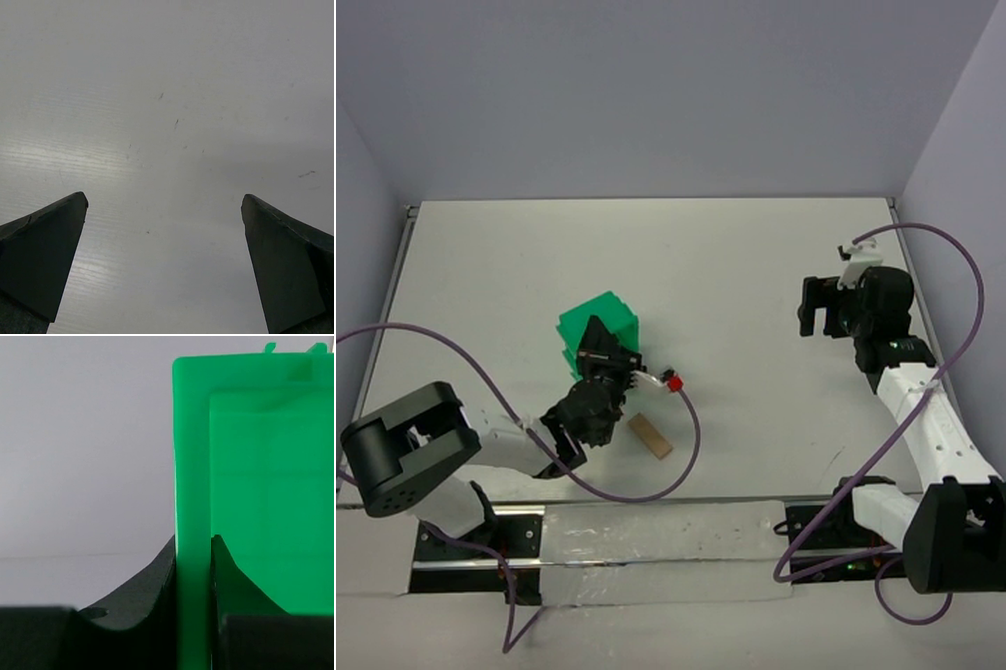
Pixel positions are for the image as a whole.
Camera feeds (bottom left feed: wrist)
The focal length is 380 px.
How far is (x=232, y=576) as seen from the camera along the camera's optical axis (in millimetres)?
98

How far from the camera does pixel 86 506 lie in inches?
28.95

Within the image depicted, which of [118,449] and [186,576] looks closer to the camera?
[186,576]

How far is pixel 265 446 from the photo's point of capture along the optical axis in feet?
0.593

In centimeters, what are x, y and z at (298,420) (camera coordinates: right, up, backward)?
(6.4, 4.0, -17.7)

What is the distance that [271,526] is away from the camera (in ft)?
0.616

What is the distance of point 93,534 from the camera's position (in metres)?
0.782

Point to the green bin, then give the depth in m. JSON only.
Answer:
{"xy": [292, 501], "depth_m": 0.185}

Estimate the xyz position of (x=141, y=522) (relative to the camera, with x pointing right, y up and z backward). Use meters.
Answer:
(-0.047, -0.038, -0.756)

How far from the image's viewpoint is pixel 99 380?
0.571m

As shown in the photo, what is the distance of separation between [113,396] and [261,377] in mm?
515

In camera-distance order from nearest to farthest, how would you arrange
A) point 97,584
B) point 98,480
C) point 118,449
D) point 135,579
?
point 135,579 → point 118,449 → point 98,480 → point 97,584

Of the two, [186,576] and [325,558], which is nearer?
[186,576]

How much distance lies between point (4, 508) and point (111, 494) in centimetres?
20.7

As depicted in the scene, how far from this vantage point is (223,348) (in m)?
0.523

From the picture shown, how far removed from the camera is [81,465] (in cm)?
67.6

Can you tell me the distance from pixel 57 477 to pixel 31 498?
0.239 feet

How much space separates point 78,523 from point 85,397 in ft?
0.872
